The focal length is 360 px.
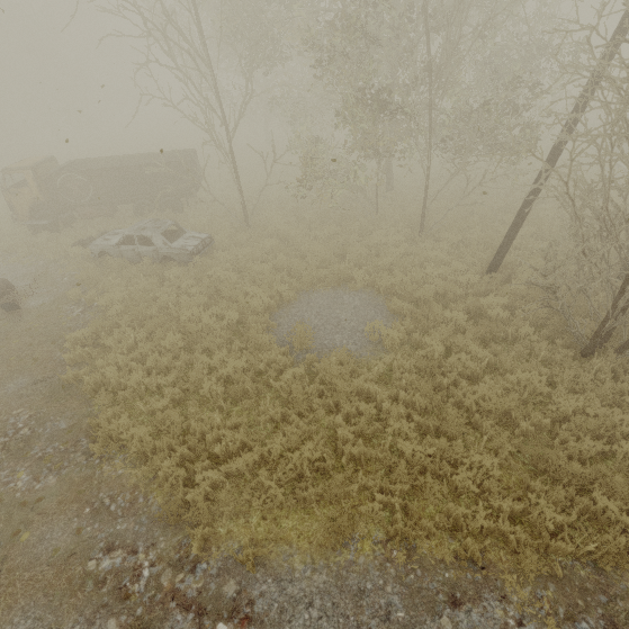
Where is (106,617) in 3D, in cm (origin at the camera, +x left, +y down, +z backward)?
(275, 401, -480)

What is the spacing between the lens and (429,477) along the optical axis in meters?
5.61

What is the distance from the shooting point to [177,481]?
20.3 ft

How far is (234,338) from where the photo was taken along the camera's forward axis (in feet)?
31.0

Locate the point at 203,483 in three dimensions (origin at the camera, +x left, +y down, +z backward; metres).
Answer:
(1.80, 2.75, -5.87)

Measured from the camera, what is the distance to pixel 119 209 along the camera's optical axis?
18196 millimetres

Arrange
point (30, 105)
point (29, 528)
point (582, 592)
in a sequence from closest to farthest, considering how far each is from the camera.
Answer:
1. point (582, 592)
2. point (29, 528)
3. point (30, 105)

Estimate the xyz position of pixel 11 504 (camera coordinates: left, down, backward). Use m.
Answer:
(5.13, 3.23, -6.22)

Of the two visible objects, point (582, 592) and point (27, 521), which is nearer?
point (582, 592)

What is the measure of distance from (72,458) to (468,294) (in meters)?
10.4

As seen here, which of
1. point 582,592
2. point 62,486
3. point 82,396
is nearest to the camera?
point 582,592

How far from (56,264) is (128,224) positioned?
10.8 ft

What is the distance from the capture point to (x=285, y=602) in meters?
4.76

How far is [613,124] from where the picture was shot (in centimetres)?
552

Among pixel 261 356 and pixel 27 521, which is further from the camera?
pixel 261 356

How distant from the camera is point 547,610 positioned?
4.45m

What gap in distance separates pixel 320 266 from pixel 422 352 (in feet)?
18.1

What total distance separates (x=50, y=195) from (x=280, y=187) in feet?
35.7

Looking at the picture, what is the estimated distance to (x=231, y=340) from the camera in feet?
31.1

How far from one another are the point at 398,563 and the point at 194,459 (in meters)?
3.87

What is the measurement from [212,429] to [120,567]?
243 cm

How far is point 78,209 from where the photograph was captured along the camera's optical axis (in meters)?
16.8

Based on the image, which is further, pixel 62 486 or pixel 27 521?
pixel 62 486
